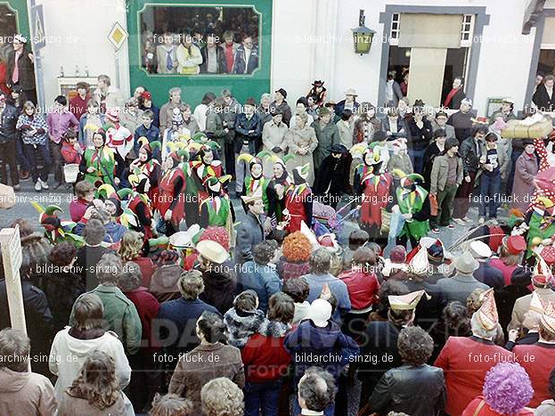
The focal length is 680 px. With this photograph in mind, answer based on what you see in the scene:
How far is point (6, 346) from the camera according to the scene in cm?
402

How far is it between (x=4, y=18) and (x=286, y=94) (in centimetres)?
513

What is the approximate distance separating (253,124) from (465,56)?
450 centimetres

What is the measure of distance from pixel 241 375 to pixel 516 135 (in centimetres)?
678

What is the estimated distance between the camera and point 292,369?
16.8 ft

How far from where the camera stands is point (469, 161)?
10008 mm

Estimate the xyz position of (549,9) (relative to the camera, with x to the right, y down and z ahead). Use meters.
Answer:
(4.89, -3.57, 12.21)

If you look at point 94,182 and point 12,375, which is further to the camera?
point 94,182

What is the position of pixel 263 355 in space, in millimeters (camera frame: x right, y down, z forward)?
(-101, 1046, 4826)

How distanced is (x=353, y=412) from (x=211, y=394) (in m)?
2.36

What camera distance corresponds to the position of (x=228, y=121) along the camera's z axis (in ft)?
35.7

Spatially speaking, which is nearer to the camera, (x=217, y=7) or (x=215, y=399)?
(x=215, y=399)

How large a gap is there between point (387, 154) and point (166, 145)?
313 centimetres

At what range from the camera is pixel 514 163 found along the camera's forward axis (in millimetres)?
10569

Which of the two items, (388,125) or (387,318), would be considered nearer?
(387,318)

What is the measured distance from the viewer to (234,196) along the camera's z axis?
428 inches

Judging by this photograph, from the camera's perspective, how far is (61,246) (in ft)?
17.4

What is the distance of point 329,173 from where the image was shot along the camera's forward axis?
10.3 metres

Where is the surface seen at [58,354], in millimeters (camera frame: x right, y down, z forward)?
(-1475, 984, 4607)

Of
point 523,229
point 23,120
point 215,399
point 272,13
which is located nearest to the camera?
point 215,399

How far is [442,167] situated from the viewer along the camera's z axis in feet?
31.2

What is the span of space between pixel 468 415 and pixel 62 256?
3.17 metres

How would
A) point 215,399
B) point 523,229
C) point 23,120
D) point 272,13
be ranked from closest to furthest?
point 215,399, point 523,229, point 23,120, point 272,13
